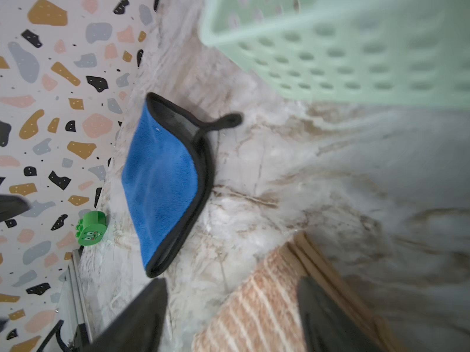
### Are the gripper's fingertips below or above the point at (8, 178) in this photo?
Below.

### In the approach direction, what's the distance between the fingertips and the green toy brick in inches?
8.9 in.

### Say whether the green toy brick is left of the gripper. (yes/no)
Yes.

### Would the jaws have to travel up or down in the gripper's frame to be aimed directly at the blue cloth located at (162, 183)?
Down.

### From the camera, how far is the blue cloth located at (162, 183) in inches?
9.1 in.

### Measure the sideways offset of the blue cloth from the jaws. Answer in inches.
3.3 in left.

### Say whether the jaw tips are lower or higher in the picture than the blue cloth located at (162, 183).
Lower.

